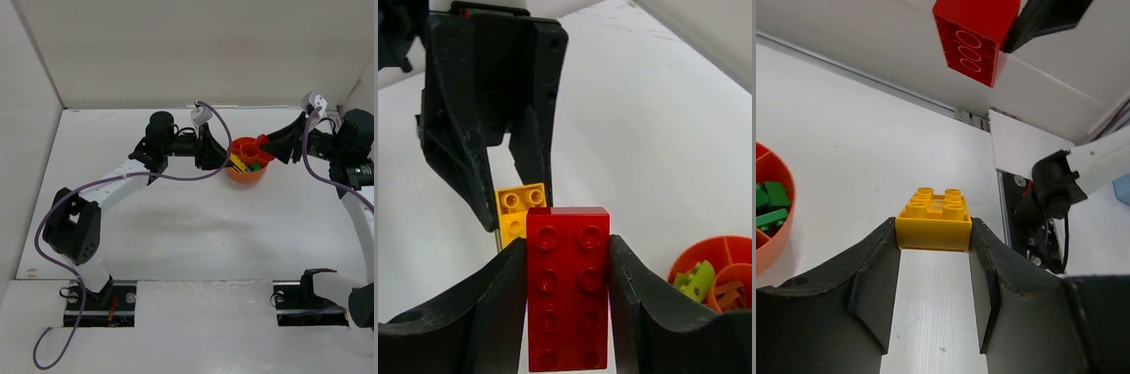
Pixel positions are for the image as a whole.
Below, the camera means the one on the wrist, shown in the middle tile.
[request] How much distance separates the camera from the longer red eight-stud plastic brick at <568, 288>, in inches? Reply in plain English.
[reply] The longer red eight-stud plastic brick at <568, 288> is at a depth of 5.5 inches.
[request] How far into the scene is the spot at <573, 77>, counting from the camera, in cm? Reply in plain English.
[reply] In this image, the depth of the spot at <573, 77> is roughly 73.2 centimeters.
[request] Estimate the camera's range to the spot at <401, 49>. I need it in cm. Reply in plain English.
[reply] Measured from the camera, the spot at <401, 49> is 30.1 centimeters away.
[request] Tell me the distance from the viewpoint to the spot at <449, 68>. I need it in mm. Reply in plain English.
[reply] The distance from the camera to the spot at <449, 68> is 210 millimeters.
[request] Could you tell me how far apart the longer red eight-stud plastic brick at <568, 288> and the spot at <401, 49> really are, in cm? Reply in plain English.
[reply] The direct distance between the longer red eight-stud plastic brick at <568, 288> and the spot at <401, 49> works out to 25.3 centimeters.
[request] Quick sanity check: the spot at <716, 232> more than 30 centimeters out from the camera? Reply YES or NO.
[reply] YES
